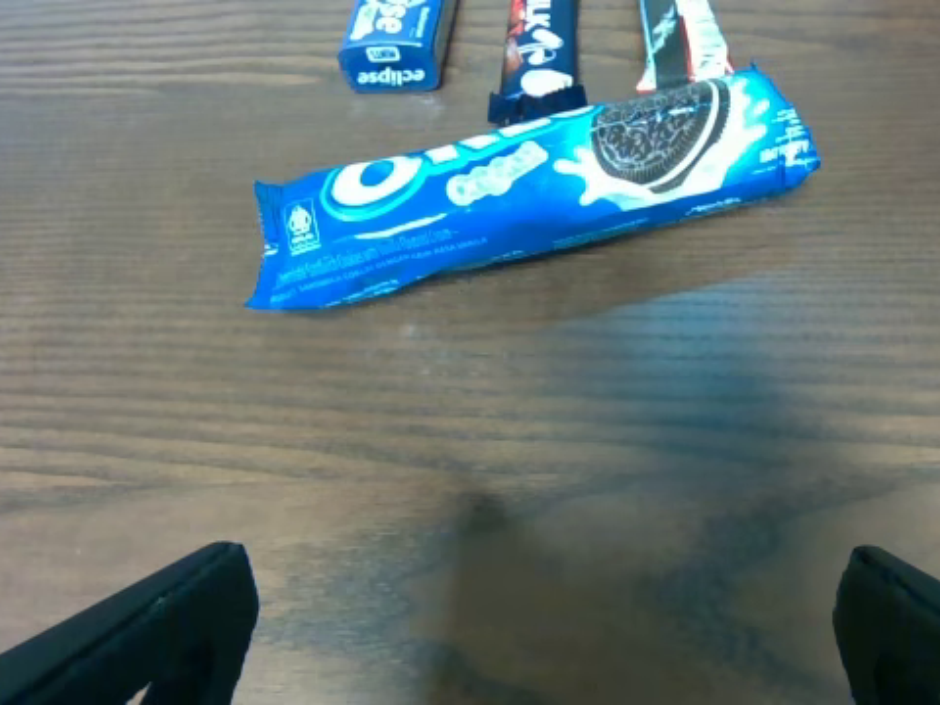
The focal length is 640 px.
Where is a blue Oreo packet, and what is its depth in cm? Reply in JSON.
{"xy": [584, 175], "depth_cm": 19.3}
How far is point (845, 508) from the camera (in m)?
0.177
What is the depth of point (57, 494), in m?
0.196
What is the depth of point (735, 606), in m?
0.167
